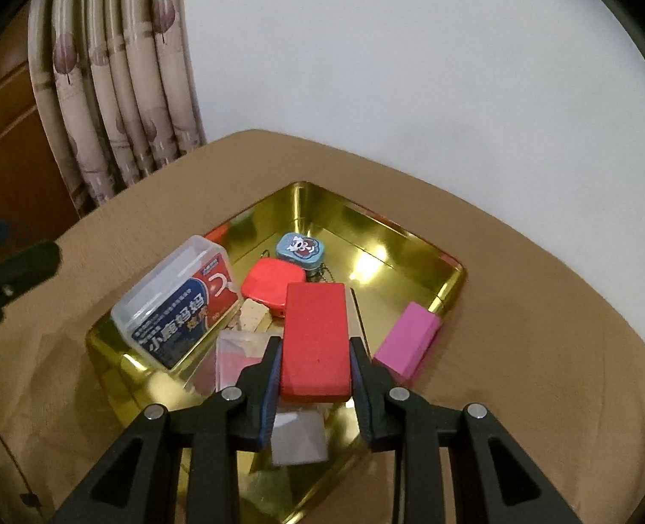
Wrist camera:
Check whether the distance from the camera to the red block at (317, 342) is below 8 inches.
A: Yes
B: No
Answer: A
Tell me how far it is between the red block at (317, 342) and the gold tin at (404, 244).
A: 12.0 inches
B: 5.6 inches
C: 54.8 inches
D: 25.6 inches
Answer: B
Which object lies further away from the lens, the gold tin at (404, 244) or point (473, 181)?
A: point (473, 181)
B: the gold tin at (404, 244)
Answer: A
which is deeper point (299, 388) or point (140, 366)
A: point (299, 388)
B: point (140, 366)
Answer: B
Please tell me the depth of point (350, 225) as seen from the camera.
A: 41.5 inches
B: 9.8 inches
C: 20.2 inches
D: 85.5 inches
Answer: B
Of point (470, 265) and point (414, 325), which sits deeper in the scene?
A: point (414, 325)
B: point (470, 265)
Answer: B
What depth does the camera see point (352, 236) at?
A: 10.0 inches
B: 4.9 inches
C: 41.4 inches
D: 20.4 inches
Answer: A
